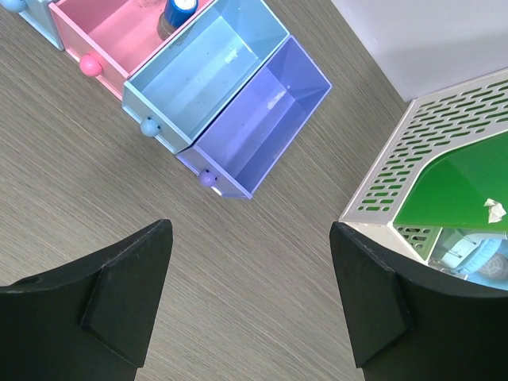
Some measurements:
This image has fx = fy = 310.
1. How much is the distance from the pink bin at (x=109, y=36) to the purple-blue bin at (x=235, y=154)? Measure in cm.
17.9 cm
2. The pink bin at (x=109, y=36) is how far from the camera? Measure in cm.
31.6 cm
